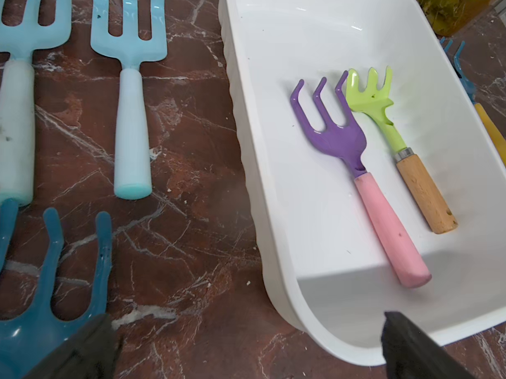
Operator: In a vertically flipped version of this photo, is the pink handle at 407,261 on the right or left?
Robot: right
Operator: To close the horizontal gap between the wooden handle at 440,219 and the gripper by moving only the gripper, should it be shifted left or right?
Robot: right
